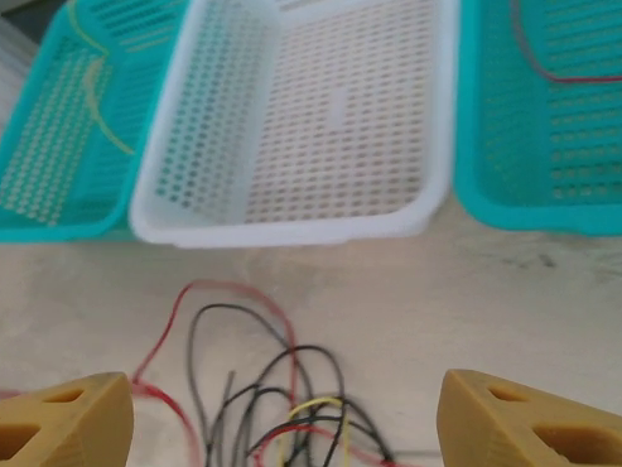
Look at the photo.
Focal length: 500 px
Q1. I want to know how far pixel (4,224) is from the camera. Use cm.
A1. About 55.9 centimetres from the camera.

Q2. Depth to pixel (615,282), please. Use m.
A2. About 0.334 metres from the camera.

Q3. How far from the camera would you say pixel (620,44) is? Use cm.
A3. 38.6 centimetres.

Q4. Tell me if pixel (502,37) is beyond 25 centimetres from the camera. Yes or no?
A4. yes

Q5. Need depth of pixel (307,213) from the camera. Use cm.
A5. About 45.5 centimetres.

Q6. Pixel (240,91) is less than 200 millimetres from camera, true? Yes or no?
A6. no

